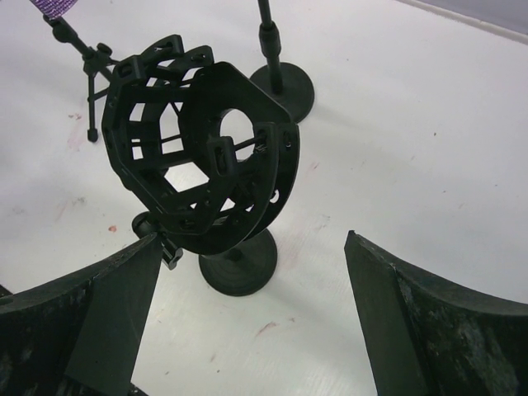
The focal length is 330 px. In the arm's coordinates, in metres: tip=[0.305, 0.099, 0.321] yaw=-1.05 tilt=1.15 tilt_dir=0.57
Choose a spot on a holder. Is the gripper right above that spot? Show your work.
Holder: pixel (198, 157)
Where the gripper would land: (253, 242)
Offset right in the picture ~ -0.039 m
Offset up in the picture ~ 0.058 m
Picture right, in the arm's axes = (cos(yaw), sin(yaw)) = (cos(-1.05), sin(-1.05)) = (0.498, -0.867)
Picture up, in the arm's axes = (-sin(yaw), cos(yaw)) = (0.867, 0.498)
Move = offset right * picture right + offset up * picture up = -0.039 * (0.498, -0.867) + 0.058 * (0.867, 0.498) = (0.031, 0.063) m
Target = tip + move = (0.305, 0.099) + (0.031, 0.063) = (0.336, 0.162) m
Distance to move = sqrt(0.031**2 + 0.063**2) = 0.070 m
Lined up (within 0.02 m)? 0.070 >= 0.02, so no
